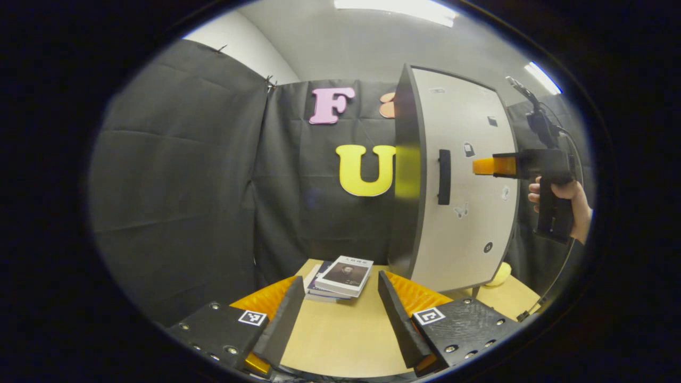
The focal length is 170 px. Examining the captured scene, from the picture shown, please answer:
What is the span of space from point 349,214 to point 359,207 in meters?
0.07

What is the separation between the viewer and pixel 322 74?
2.32 metres

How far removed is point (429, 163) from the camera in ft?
1.27

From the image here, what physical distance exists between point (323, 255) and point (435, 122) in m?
0.99

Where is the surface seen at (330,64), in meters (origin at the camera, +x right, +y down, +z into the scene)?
(-0.153, -2.438, 2.046)

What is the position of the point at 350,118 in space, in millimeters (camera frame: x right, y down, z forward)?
(68, -550, 1000)

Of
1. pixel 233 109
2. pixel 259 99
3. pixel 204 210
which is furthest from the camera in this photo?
pixel 259 99

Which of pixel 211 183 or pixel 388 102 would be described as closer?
pixel 211 183

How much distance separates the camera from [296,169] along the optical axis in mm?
1003

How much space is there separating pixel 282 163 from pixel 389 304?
101.5cm

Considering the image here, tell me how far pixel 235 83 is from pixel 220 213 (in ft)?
3.11

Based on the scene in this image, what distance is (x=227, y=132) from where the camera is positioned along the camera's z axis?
756mm

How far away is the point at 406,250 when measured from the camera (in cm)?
48.8

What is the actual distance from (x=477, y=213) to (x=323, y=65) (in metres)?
3.11

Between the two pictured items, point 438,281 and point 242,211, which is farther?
point 242,211

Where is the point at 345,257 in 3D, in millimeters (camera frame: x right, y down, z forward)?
(27, 374, 817)

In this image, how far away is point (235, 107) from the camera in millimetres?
783

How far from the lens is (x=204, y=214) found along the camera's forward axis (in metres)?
0.63

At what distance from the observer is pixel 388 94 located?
977mm

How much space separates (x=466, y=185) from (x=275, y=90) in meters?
1.38

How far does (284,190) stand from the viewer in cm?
98.2

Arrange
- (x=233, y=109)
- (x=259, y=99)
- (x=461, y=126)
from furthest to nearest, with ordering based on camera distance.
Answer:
(x=259, y=99) > (x=233, y=109) > (x=461, y=126)
